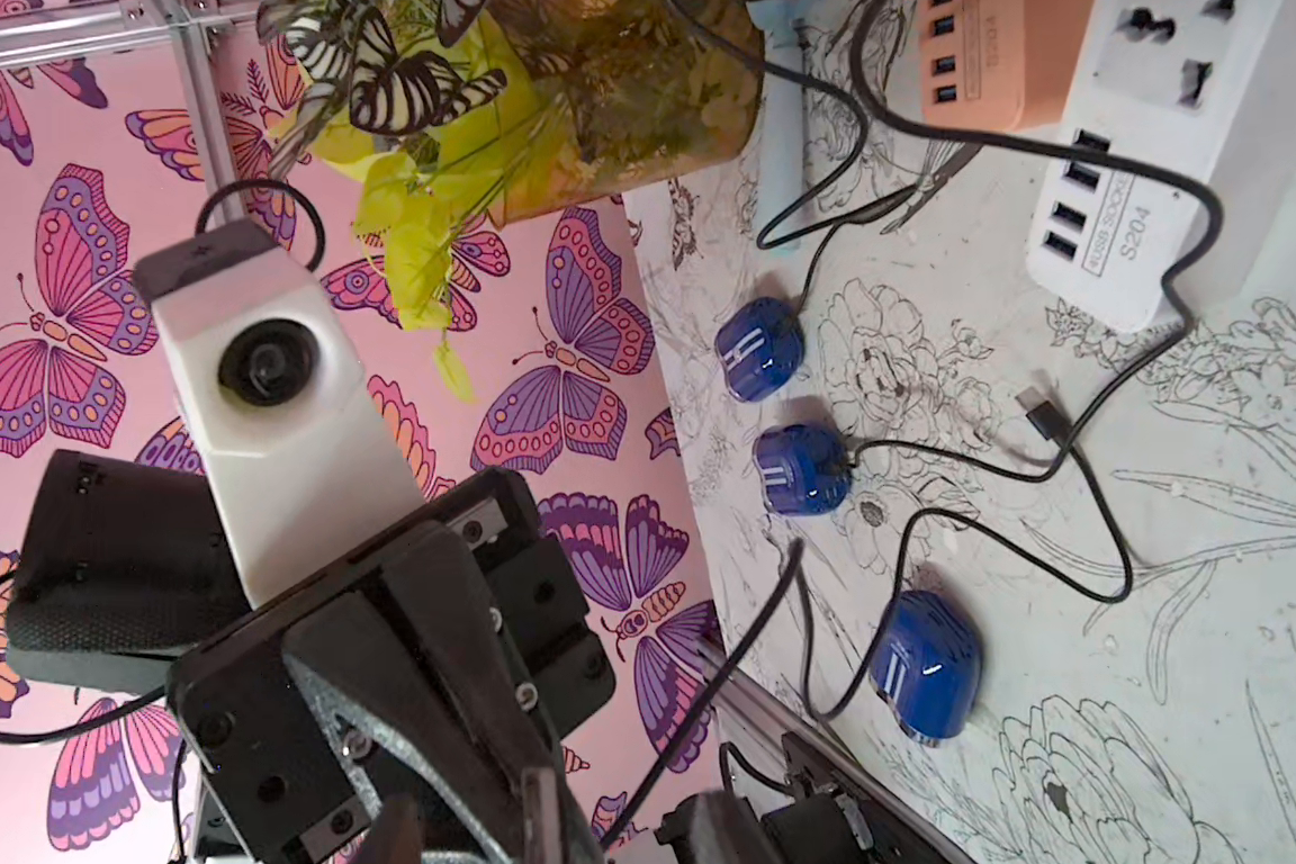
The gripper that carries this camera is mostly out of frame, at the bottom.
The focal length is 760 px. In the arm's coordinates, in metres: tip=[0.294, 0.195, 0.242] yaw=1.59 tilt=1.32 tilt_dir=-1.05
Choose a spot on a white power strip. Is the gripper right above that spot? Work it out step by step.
White power strip: at (1153, 134)
Where the gripper would land: right of the picture
Offset right in the picture ≈ -0.113 m
Offset up in the picture ≈ -0.022 m
Picture right, in the arm's axes = (cos(yaw), sin(yaw)) = (cos(1.59), sin(1.59)) = (-0.019, 1.000)
Picture up, in the arm's axes = (-sin(yaw), cos(yaw)) = (-1.000, -0.019)
Move = offset right × picture right + offset up × picture up = -0.113 × (-0.019, 1.000) + (-0.022) × (-1.000, -0.019) = (0.024, -0.113) m
Target = tip + move = (0.294, 0.195) + (0.024, -0.113) = (0.318, 0.082) m
Distance to move = √(0.024² + (-0.113)²) = 0.116 m
Lined up (within 0.02 m)? 0.116 ≥ 0.02, so no
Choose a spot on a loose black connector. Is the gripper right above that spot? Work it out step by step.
Loose black connector: at (1041, 416)
Where the gripper would land: right of the picture
Offset right in the picture ≈ -0.103 m
Offset up in the picture ≈ -0.145 m
Picture right, in the arm's axes = (cos(yaw), sin(yaw)) = (cos(1.59), sin(1.59)) = (-0.019, 1.000)
Picture up, in the arm's axes = (-sin(yaw), cos(yaw)) = (-1.000, -0.019)
Move = offset right × picture right + offset up × picture up = -0.103 × (-0.019, 1.000) + (-0.145) × (-1.000, -0.019) = (0.147, -0.100) m
Target = tip + move = (0.294, 0.195) + (0.147, -0.100) = (0.441, 0.095) m
Distance to move = √(0.147² + (-0.100)²) = 0.178 m
Lined up (within 0.02 m)? 0.178 ≥ 0.02, so no
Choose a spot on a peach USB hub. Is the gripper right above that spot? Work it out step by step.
Peach USB hub: at (1001, 41)
Where the gripper would land: right of the picture
Offset right in the picture ≈ -0.174 m
Offset up in the picture ≈ -0.031 m
Picture right, in the arm's axes = (cos(yaw), sin(yaw)) = (cos(1.59), sin(1.59)) = (-0.019, 1.000)
Picture up, in the arm's axes = (-sin(yaw), cos(yaw)) = (-1.000, -0.019)
Move = offset right × picture right + offset up × picture up = -0.174 × (-0.019, 1.000) + (-0.031) × (-1.000, -0.019) = (0.034, -0.173) m
Target = tip + move = (0.294, 0.195) + (0.034, -0.173) = (0.328, 0.022) m
Distance to move = √(0.034² + (-0.173)²) = 0.176 m
Lined up (within 0.02 m)? 0.176 ≥ 0.02, so no
